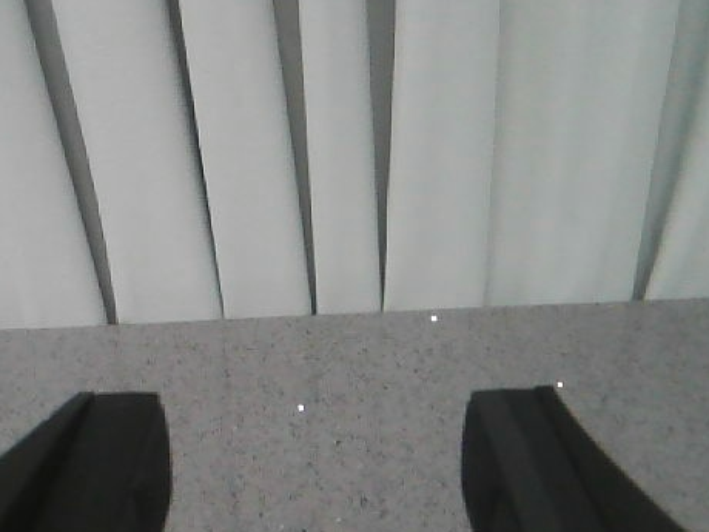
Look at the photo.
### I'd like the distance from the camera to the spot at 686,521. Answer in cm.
49.0

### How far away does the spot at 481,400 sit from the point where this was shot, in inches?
4.2

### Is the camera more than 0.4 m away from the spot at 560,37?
yes

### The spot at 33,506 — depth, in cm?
8.4

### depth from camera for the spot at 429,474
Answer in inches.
20.6

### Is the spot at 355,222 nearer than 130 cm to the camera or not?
yes

